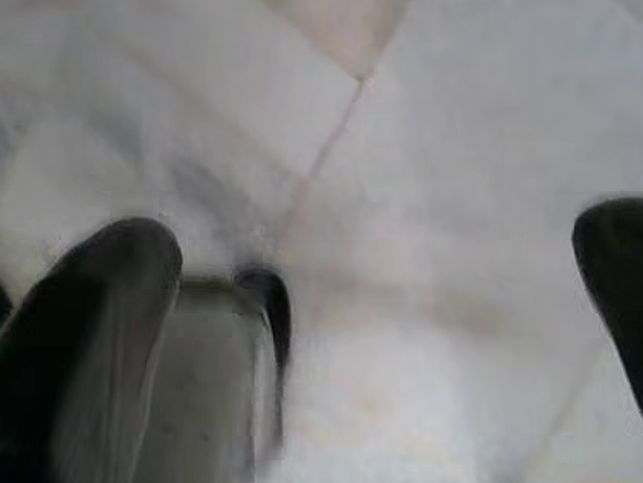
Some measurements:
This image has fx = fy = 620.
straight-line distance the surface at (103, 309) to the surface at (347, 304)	553 mm.
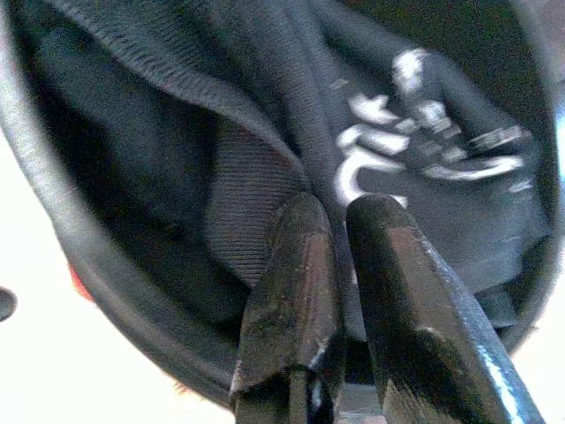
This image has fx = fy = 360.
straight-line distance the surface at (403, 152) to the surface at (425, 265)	130 mm.
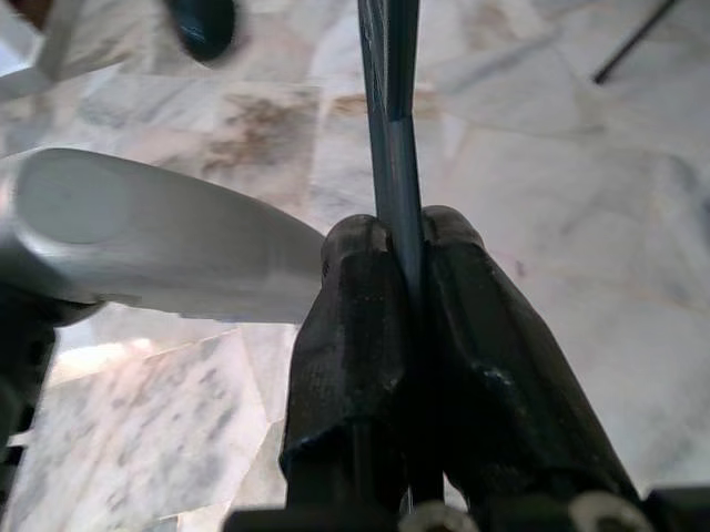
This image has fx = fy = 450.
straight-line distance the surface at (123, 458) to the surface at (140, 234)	795 mm.
